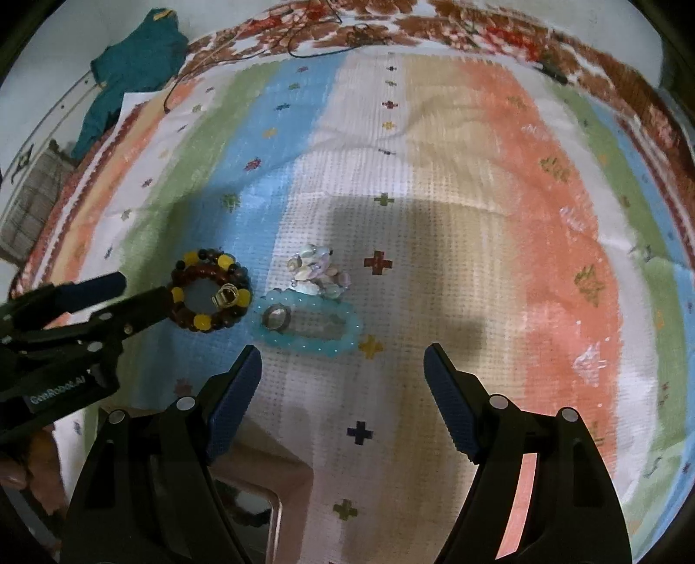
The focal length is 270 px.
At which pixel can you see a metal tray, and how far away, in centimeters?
(260, 490), 8.9 centimeters

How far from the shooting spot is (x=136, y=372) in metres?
0.179

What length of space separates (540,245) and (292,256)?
204mm

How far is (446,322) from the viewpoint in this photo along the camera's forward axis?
169 millimetres

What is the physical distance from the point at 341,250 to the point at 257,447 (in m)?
0.158

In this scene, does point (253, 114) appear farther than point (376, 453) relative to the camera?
Yes

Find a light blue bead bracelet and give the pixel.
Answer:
(308,323)

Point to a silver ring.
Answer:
[274, 316]

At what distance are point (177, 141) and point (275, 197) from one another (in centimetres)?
25.7

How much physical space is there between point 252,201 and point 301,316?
0.125m

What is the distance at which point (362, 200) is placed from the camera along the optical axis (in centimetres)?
21.2

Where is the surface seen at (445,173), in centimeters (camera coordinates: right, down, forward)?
(8.8, -9.8, 21.2)

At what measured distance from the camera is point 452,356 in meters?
0.161

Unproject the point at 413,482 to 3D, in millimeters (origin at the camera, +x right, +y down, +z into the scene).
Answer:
(42, 125, 131)

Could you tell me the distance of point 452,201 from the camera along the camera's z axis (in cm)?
20.1

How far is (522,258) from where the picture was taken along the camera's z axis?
0.582ft

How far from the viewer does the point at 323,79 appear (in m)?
0.315

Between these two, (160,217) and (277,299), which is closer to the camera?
(277,299)

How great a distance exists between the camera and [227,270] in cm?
20.7
